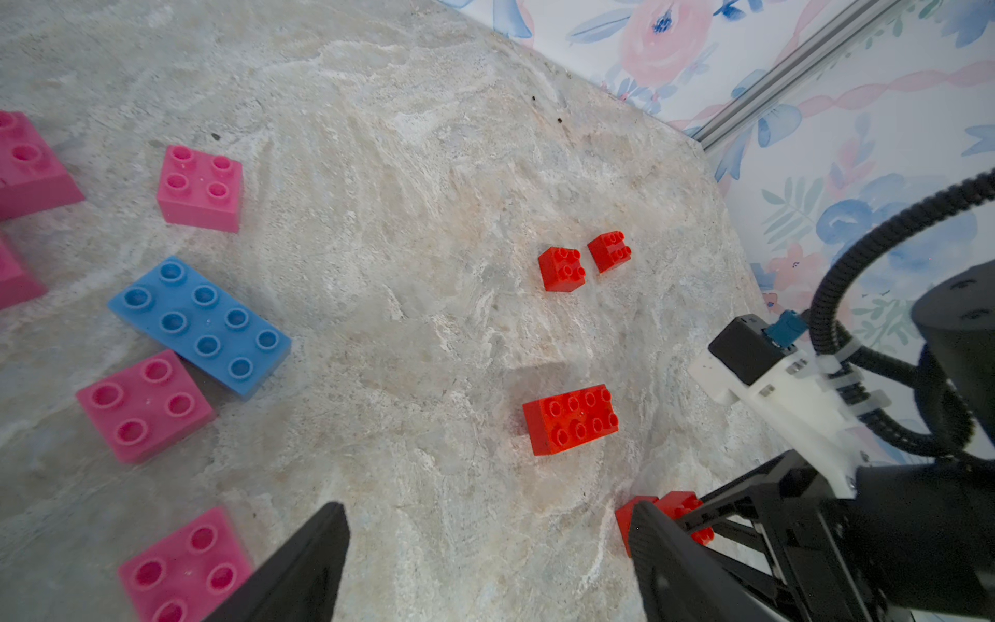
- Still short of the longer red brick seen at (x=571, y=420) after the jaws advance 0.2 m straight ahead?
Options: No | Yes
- No
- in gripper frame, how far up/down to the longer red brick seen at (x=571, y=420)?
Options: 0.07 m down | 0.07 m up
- 0.07 m down
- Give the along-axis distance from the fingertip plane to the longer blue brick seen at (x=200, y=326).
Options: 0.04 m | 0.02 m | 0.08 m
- 0.08 m
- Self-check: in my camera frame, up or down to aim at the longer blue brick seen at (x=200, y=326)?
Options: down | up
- up
